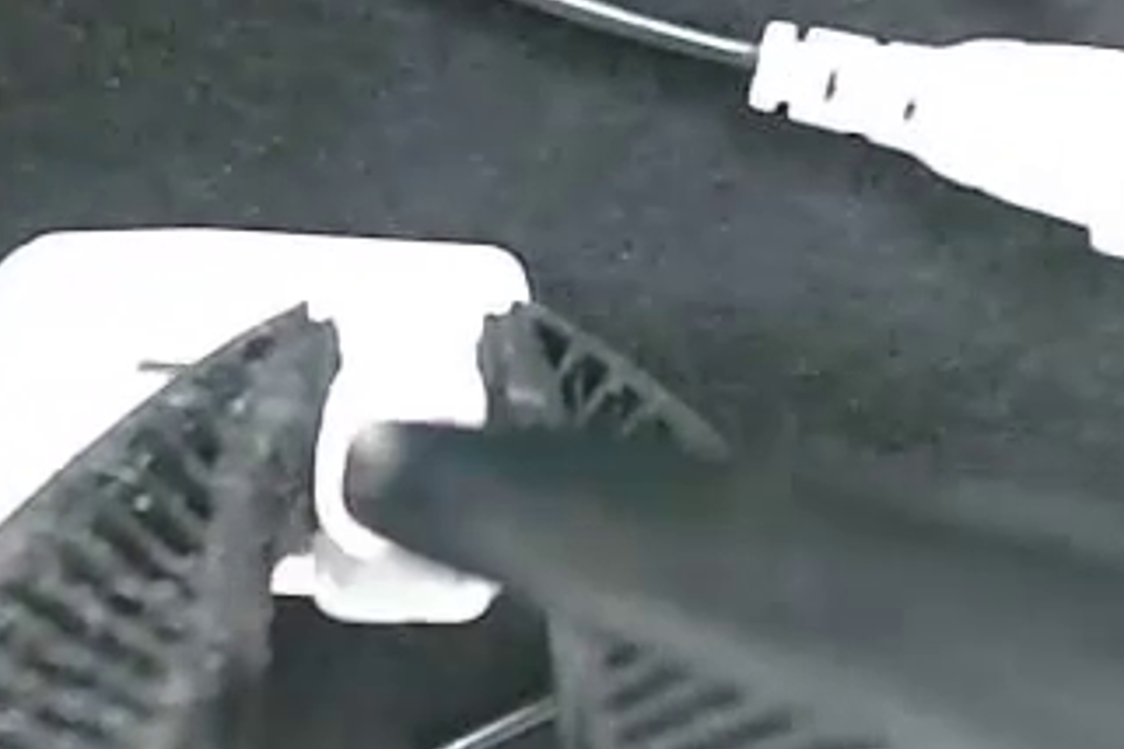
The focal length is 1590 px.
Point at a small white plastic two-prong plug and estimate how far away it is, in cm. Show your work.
Location: (1122, 145)
Edge pixels: (1073, 220), (1079, 45)
Size in pixels = sqrt((1079 - 1073)^2 + (220 - 45)^2) = 175 px
Actual size ≈ 1.5 cm
Distance = focal length * actual size / size in pixels = 1590 * 1.5 / 175 = 13.6 cm
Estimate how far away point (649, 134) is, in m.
0.147
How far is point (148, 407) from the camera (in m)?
0.116
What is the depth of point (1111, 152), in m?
0.130
